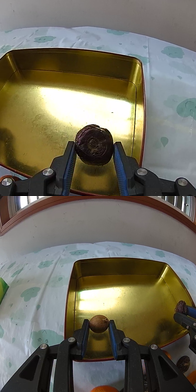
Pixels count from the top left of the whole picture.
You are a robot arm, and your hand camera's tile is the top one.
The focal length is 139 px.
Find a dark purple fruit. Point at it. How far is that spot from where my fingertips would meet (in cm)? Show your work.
Where the fingertips would meet: pixel (95, 148), depth ≈ 12.9 cm
Dark purple fruit: pixel (94, 144), depth ≈ 11.2 cm
Forward = object depth - fingertip depth = 11.2 - 12.9 = -1.7 cm
Right of the fingertips ≈ -0.1 cm
Down from the fingertips ≈ -0.9 cm
Total distance = √(forward² + right² + down²) = √((-1.7)² + (-0.1)² + (-0.9)²) = 1.9 cm
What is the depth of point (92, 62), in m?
0.206
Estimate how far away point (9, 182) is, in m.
0.061
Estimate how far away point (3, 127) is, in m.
0.171
